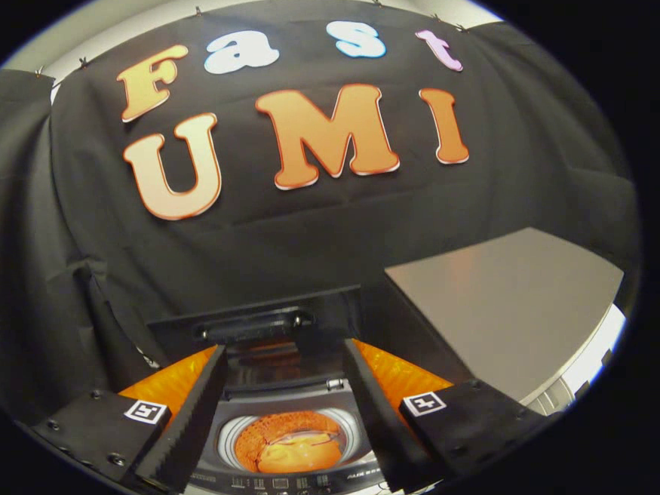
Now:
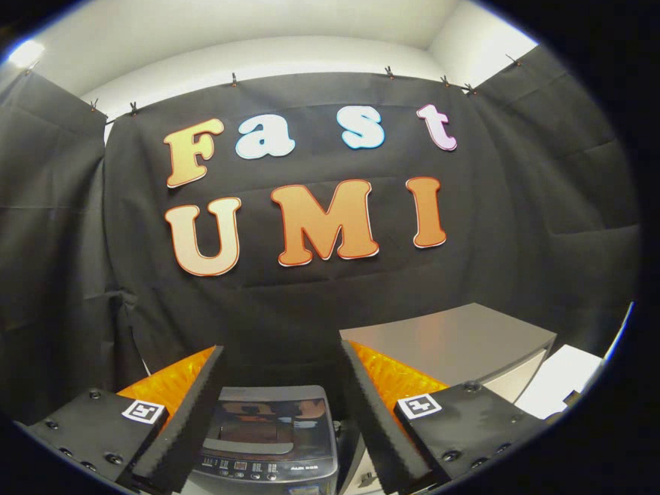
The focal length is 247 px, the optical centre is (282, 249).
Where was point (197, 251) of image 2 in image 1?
[167, 188]
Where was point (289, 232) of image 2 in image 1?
[285, 146]
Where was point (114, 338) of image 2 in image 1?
[91, 319]
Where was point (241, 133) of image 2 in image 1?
[210, 52]
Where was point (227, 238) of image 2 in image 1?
[204, 165]
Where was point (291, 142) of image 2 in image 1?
[274, 52]
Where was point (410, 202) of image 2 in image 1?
[427, 113]
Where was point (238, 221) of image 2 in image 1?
[216, 141]
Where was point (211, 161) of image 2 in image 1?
[175, 83]
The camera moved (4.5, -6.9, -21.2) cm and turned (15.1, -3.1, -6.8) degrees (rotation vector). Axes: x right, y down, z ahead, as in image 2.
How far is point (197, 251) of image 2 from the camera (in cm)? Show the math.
Match in image 1: (167, 188)
Lens distortion: too large to triangulate
Estimated depth ≈ 92.9 cm
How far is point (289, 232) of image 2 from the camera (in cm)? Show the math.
Match in image 1: (285, 146)
Lens distortion: too large to triangulate
Estimated depth ≈ 89.3 cm
